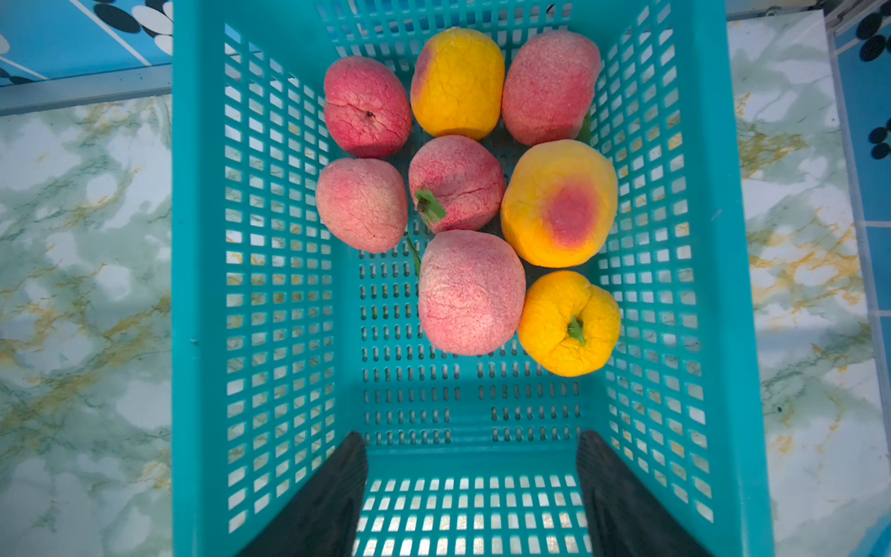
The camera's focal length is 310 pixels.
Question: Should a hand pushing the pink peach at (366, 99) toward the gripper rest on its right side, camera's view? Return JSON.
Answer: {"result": "no"}

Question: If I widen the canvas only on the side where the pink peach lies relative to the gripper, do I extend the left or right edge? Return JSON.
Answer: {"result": "left"}

